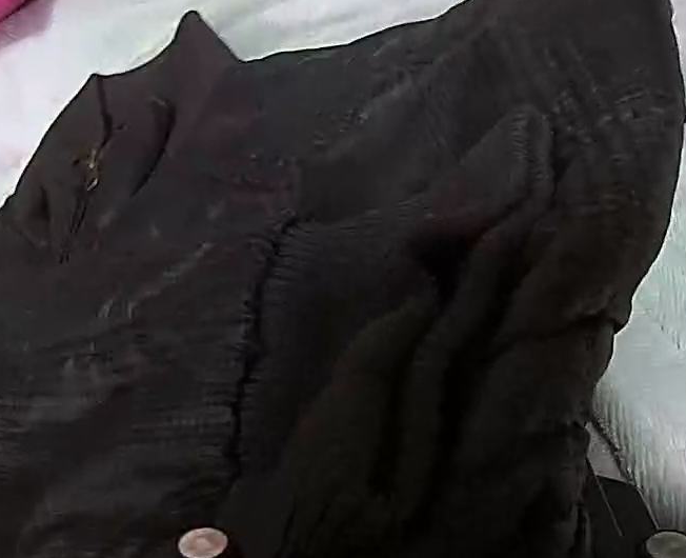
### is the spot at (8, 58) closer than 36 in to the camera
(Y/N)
Y

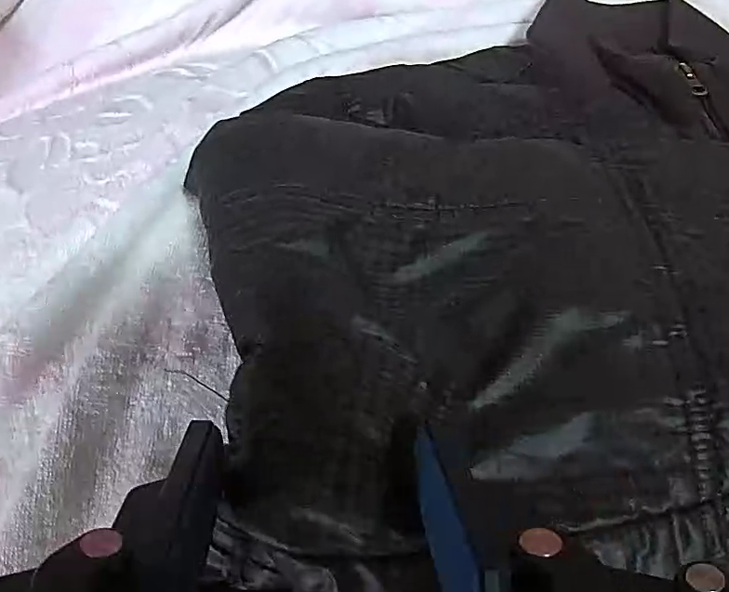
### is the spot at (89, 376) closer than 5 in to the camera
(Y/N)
N

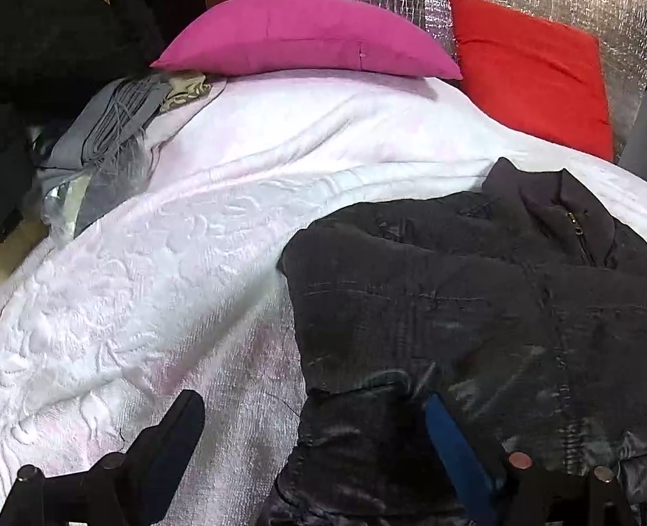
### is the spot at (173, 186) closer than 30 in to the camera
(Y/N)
Y

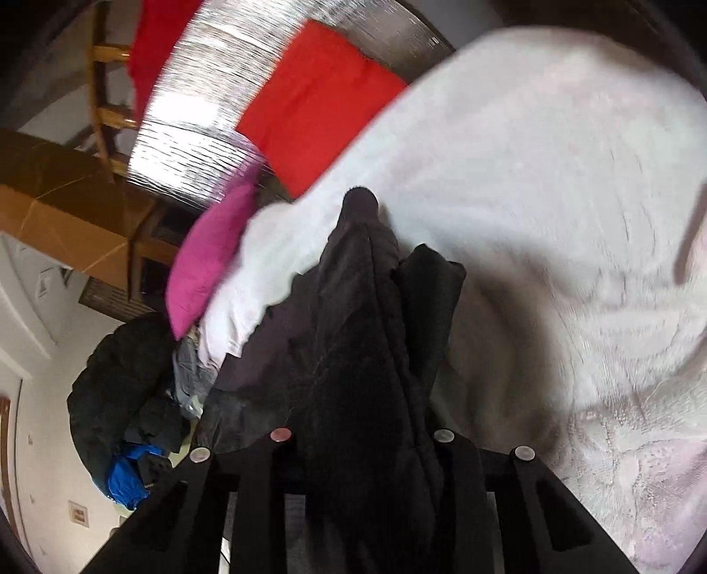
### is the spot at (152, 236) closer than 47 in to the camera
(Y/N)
Y

